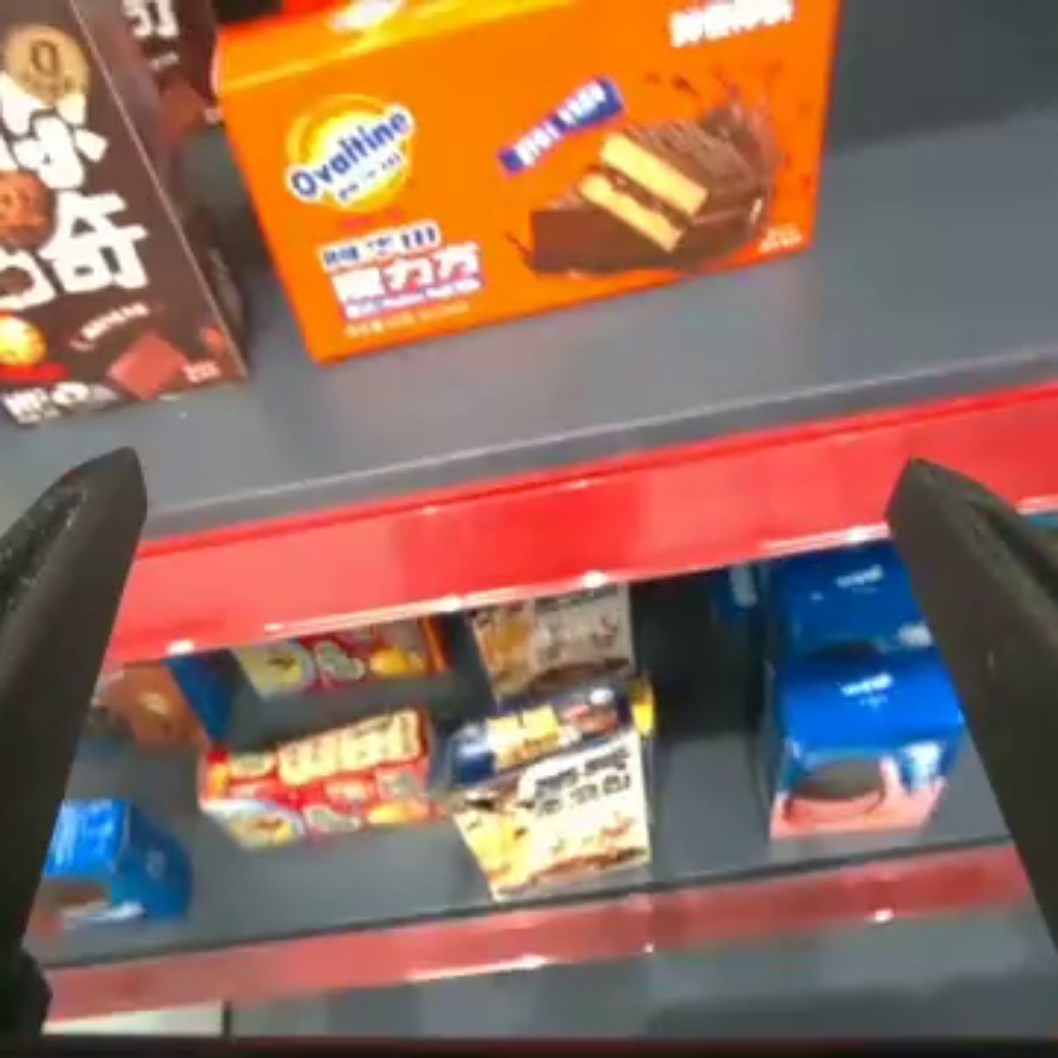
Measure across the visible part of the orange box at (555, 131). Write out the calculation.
Physical size: about 17.0 cm
Edge pixels: (254, 201), (829, 69)
Apparent size = sqrt((829 - 254)^2 + (201 - 69)^2) = 590 px
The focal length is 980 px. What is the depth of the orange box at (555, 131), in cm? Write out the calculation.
Distance from the camera = focal length * physical size / apparent size = 980 * 17.0 / 590 = 28.2 cm
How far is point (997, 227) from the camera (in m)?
0.318
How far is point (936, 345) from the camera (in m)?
0.290
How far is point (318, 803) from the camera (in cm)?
60.8
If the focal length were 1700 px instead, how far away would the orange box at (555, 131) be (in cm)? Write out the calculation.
Distance from the camera = focal length * physical size / apparent size = 1700 * 17.0 / 590 = 49.0 cm
